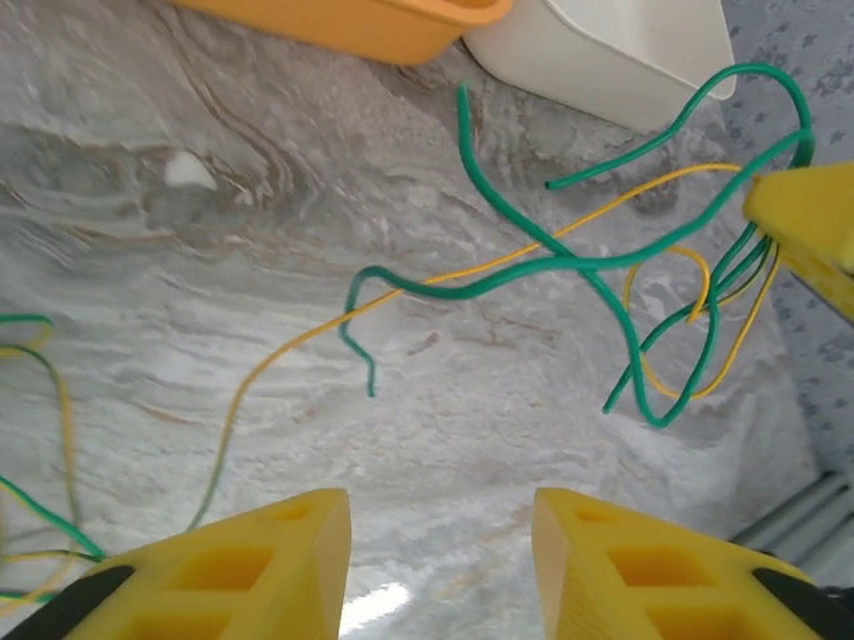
**Question:** Is the orange plastic tray at column 398, row 32 on the left or right of the gripper as seen in the photo?
**Answer:** Left.

**Question:** End effector frame, image vertical: up or down toward the orange plastic tray at column 398, row 32?
**Answer:** Up.

**Question:** How far forward must the end effector still travel before its fingertips draw level with the orange plastic tray at column 398, row 32? Write numbers in words.
**Answer:** Twenty-four centimetres.

